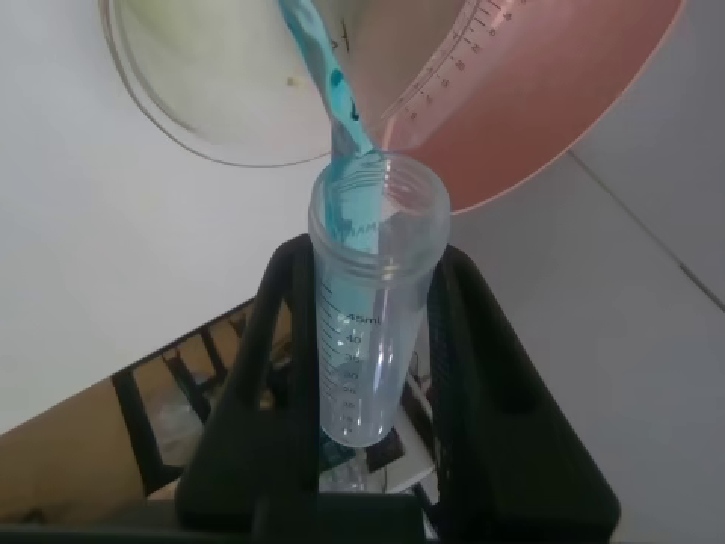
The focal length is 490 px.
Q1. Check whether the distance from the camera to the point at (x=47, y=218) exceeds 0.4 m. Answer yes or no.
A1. no

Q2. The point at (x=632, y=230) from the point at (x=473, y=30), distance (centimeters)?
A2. 23.5 cm

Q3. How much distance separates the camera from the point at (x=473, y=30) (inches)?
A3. 9.6 in

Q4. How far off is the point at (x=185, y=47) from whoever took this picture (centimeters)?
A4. 19.5 cm

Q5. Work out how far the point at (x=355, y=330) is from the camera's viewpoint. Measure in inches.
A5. 4.9 in

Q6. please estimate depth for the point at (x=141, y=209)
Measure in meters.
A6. 0.252 m

